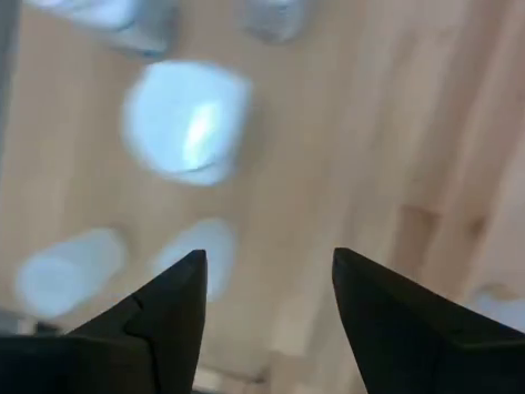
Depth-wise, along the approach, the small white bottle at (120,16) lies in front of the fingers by 7.6 in.
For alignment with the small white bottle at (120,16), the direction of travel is left.
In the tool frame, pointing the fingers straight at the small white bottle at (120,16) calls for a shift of 3.8 in left and 3.8 in up.
